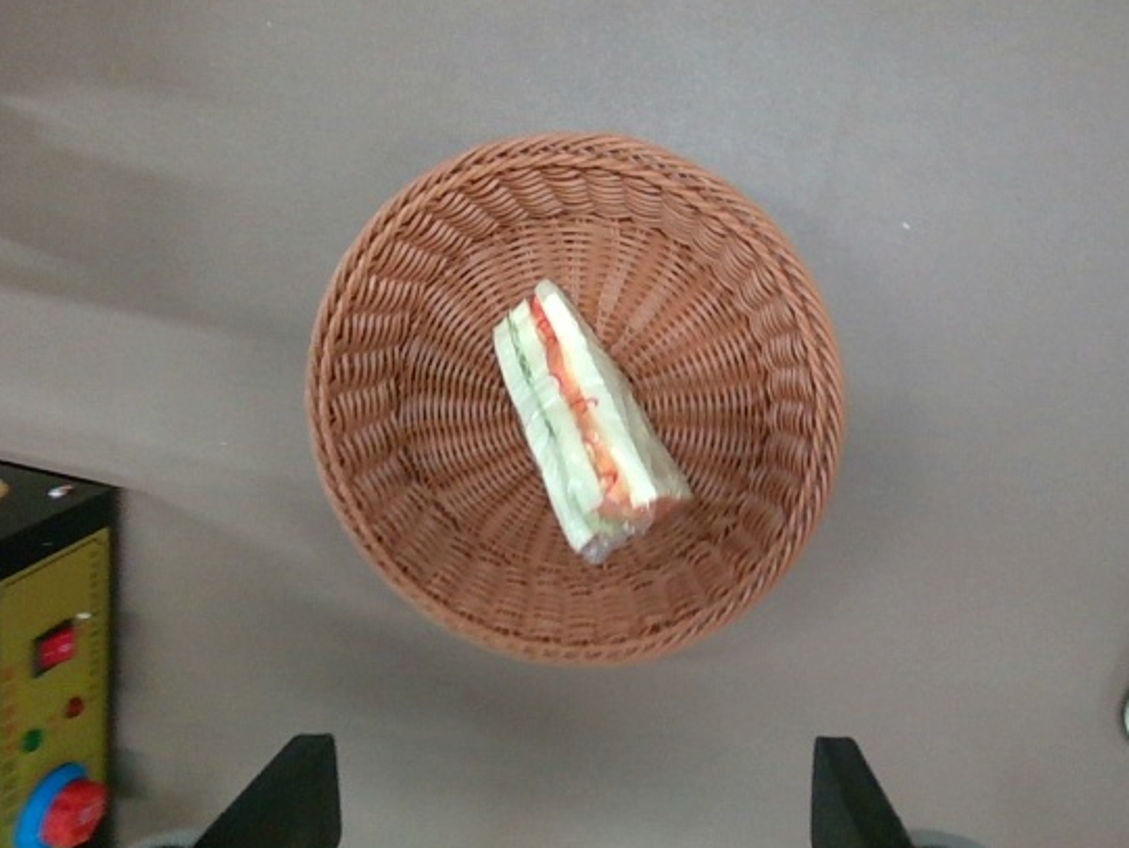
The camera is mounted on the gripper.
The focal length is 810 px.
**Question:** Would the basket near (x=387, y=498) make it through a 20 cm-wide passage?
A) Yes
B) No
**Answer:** B

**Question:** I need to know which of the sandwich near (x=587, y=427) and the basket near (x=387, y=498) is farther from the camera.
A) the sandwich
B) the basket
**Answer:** B

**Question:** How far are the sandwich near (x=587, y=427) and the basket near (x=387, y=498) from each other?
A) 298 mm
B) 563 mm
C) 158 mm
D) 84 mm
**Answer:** C

